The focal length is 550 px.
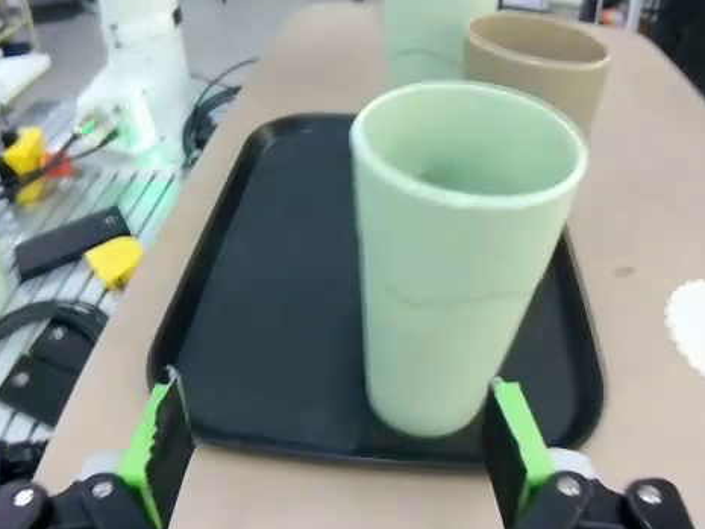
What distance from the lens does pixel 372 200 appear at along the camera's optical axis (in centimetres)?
19.0

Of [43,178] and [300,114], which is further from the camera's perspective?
[43,178]

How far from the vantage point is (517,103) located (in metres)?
0.22

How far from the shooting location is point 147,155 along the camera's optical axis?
72.5 centimetres

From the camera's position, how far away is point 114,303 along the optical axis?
54.3 centimetres

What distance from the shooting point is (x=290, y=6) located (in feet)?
11.35

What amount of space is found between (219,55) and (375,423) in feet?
9.60

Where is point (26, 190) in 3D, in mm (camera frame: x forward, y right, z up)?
(671, -454, 101)

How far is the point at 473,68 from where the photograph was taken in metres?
0.28

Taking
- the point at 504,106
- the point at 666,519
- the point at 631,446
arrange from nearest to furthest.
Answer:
the point at 666,519 → the point at 504,106 → the point at 631,446

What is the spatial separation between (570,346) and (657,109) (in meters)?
0.42

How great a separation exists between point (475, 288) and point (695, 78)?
88.50 inches

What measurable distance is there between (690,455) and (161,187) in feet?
2.16

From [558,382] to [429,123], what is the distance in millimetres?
169

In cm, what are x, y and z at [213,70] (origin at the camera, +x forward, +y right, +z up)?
(266.0, -71.7, 100.0)

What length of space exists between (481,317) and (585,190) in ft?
0.97

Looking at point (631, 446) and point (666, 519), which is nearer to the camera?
point (666, 519)

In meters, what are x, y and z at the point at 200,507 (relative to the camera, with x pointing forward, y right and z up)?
(0.252, -0.075, -0.122)

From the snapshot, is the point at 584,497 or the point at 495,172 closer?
the point at 584,497

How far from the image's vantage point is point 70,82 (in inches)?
103.49

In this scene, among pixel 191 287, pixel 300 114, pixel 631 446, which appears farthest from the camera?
pixel 300 114

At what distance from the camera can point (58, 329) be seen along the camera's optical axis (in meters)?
0.50

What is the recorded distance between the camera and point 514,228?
173 millimetres
